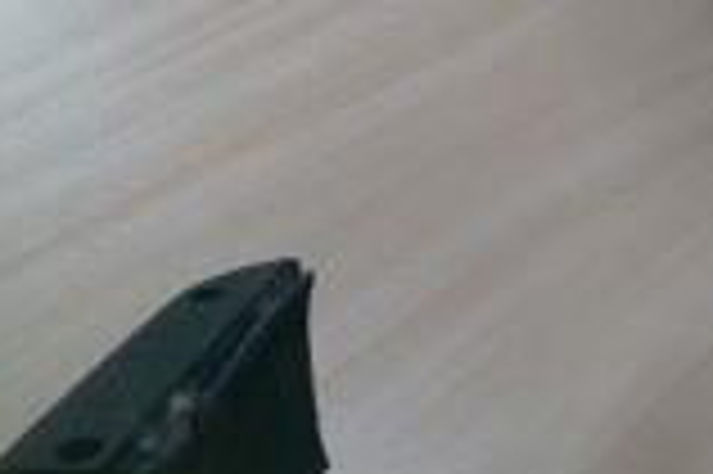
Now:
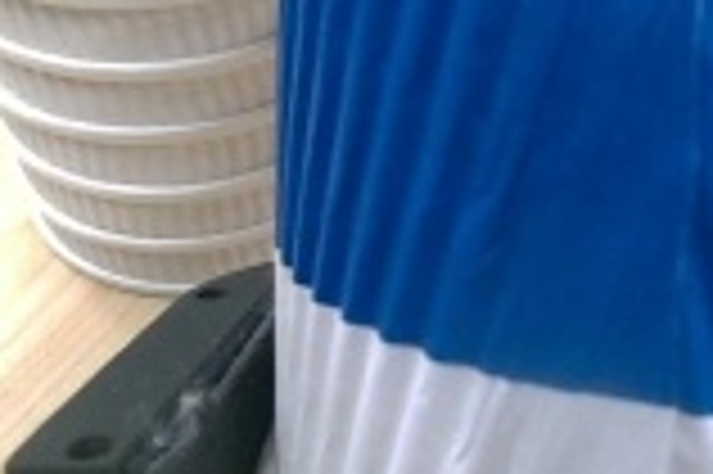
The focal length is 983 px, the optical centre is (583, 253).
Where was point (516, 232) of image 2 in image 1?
out of view
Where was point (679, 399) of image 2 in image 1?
out of view
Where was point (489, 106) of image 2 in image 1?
out of view
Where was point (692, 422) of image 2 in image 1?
out of view
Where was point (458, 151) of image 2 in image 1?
out of view
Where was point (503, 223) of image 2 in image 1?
out of view
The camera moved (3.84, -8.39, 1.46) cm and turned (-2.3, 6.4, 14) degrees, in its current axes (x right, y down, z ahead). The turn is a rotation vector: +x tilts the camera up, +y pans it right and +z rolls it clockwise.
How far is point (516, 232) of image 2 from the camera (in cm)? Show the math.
Same point in image 1: out of view, so can't triangulate
Depth ≈ 5.3 cm
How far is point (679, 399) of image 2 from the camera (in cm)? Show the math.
Same point in image 1: out of view, so can't triangulate
Depth ≈ 5.3 cm
